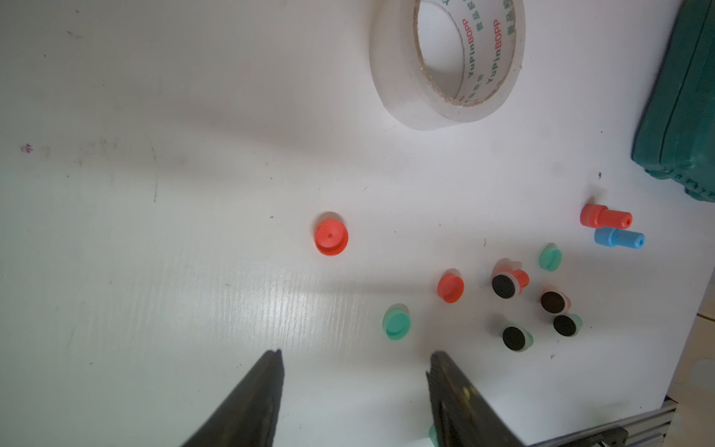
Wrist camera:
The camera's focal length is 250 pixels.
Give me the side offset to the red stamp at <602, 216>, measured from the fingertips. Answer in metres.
0.280 m to the right
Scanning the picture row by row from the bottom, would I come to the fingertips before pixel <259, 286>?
yes
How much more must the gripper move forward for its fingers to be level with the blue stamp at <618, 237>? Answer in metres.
approx. 0.195 m
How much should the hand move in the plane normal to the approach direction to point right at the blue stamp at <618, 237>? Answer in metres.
0.313 m to the right, 0.060 m down
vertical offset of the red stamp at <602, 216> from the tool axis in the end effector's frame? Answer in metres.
0.034 m down
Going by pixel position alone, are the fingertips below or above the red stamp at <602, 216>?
below
